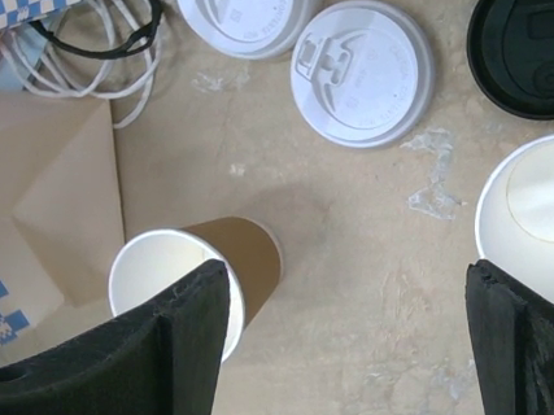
Q: Rotating the image by a half turn, which half holds the black lid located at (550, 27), right or left?
A: left
Q: In the camera's view, which direction should the gripper travel to reach the black lid, right or left?
A: right
